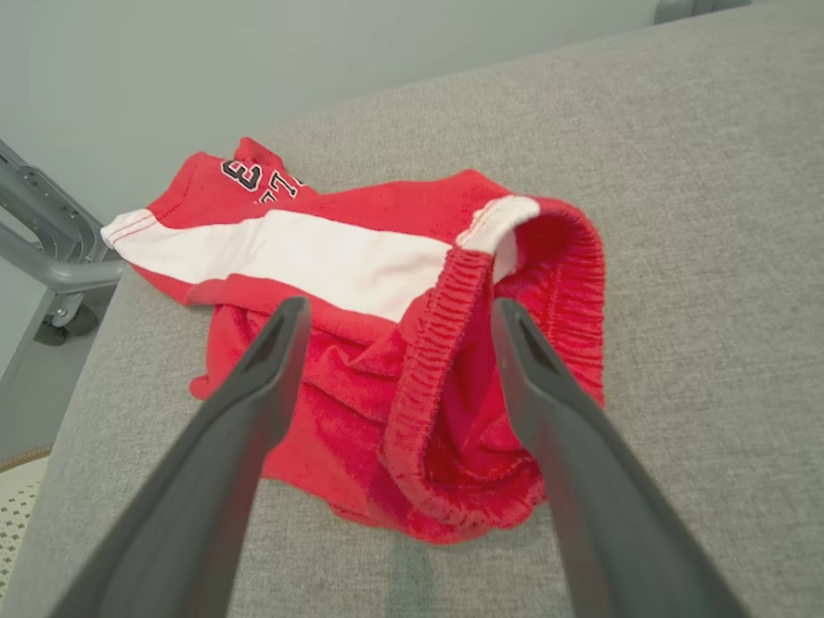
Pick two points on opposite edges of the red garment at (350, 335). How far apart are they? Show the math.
Real size ≈ 12.3 cm
Endpoints: (327, 501), (372, 186)
Apparent size = √((372 − 327)² + (501 − 186)²) = 318 px
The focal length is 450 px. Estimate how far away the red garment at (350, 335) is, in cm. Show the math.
Distance = focal length × real size / apparent size = 450 × 12.3 / 318 = 17.4 cm
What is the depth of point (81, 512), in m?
0.215
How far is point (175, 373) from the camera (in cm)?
24.0
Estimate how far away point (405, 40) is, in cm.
58.8
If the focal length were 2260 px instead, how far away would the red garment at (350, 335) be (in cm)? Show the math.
Distance = focal length × real size / apparent size = 2260 × 12.3 / 318 = 87.4 cm
